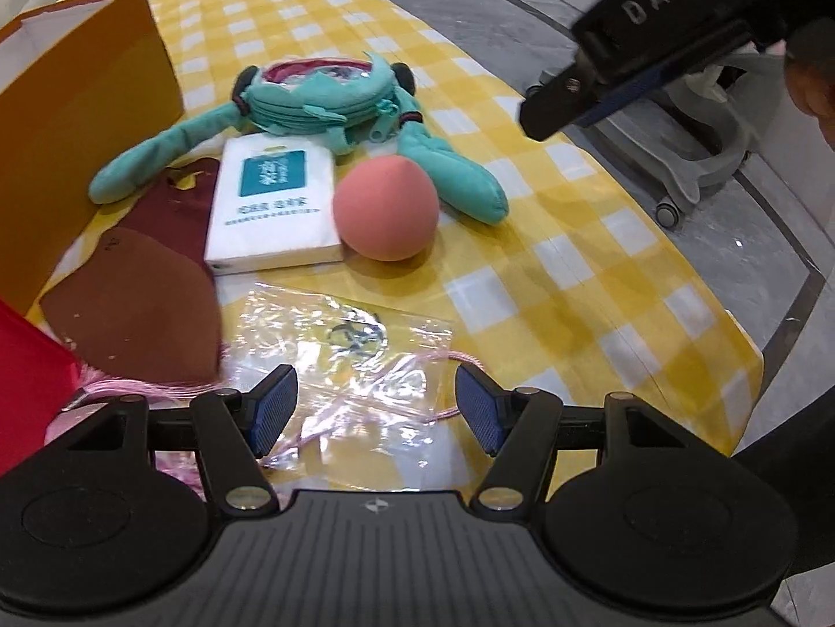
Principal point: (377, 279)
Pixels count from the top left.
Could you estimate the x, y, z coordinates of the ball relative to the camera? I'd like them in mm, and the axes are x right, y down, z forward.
[4, -30, 190]

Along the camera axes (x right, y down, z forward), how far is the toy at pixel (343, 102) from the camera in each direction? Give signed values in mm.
[-19, -99, 240]

